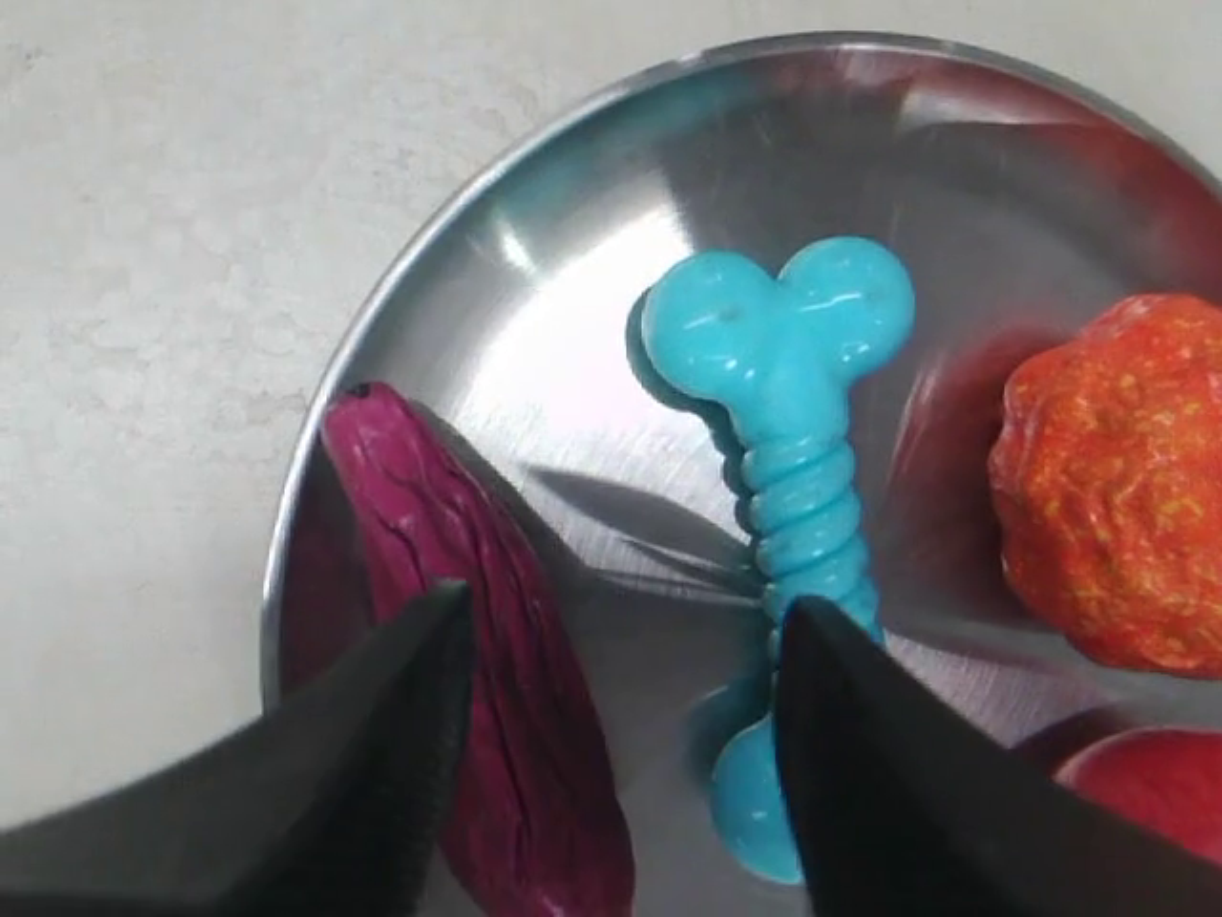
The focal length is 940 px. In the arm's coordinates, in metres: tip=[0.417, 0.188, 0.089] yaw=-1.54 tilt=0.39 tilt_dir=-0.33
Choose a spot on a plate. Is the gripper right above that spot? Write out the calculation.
Plate: at (573, 289)
Going straight down, the gripper lands at: (557, 585)
Error right in the image ≈ 0.004 m
Error up in the image ≈ 0.063 m
Image right, in the arm's axes = (cos(yaw), sin(yaw)) = (cos(-1.54), sin(-1.54)) = (0.031, -1.000)
Image up, in the arm's axes = (-sin(yaw), cos(yaw)) = (1.000, 0.031)
Move = error right × image right + error up × image up = 0.004 × (0.031, -1.000) + 0.063 × (1.000, 0.031) = (0.063, -0.002) m
Goal = tip + move = (0.417, 0.188) + (0.063, -0.002) = (0.480, 0.186) m
Length of the move = √(0.063² + (-0.002)²) = 0.063 m
Lined up (within 0.02 m)? 0.063 ≥ 0.02, so no
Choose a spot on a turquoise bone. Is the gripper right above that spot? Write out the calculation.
Turquoise bone: at (793, 478)
Going straight down, the gripper lands at: (557, 585)
Error right in the image ≈ 0.049 m
Error up in the image ≈ 0.023 m
Image right, in the arm's axes = (cos(yaw), sin(yaw)) = (cos(-1.54), sin(-1.54)) = (0.031, -1.000)
Image up, in the arm's axes = (-sin(yaw), cos(yaw)) = (1.000, 0.031)
Move = error right × image right + error up × image up = 0.049 × (0.031, -1.000) + 0.023 × (1.000, 0.031) = (0.025, -0.048) m
Goal = tip + move = (0.417, 0.188) + (0.025, -0.048) = (0.442, 0.140) m
Length of the move = √(0.025² + (-0.048)²) = 0.054 m
Lined up (within 0.02 m)? 0.054 ≥ 0.02, so no
